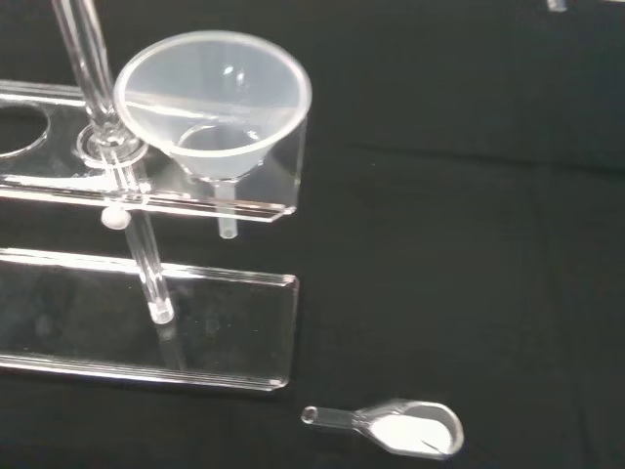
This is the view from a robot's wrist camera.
Distance of the funnel at 216,108 relative to the point at 66,103, in centimeters? A rough figure will do.
9 cm
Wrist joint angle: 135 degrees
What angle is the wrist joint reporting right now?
135 degrees
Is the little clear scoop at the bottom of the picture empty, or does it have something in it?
It has something white in it
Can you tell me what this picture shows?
A clear plastic rack holding a funnel and a glass-like tube stands on a dark surface, with a small transparent scoop lying nearby.
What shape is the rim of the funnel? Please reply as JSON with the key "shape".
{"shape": "round"}
